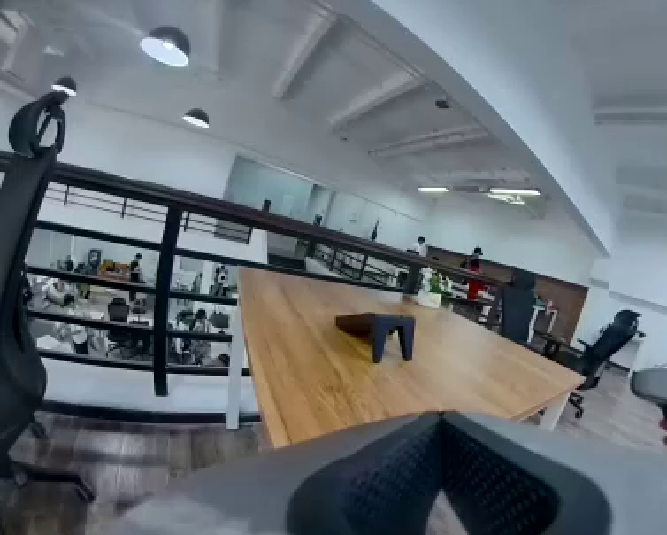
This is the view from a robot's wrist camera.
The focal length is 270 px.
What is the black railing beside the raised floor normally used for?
It keeps people from falling over the edge to the level below.
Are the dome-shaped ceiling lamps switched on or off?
The dome-shaped lamps are switched on.
I'd like the distance from the camera to the point at [383, 310].
99 cm
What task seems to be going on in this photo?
A gripper seems to be approaching a small dark object on a wooden table, perhaps to pick it up.
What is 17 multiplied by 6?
102
Please report the distance between the lens and the spot @ [375, 333].
55 cm
Distance from the point at [476, 169] to the spot @ [375, 333]?
558 cm
